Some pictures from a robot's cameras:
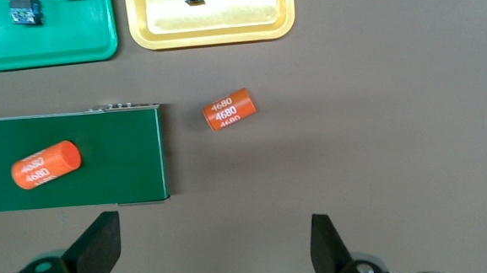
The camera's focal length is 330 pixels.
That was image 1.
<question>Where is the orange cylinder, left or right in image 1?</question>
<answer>Left</answer>
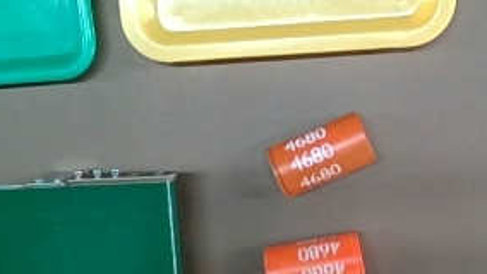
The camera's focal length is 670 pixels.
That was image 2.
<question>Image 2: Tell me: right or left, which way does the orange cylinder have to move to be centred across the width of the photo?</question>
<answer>Left</answer>
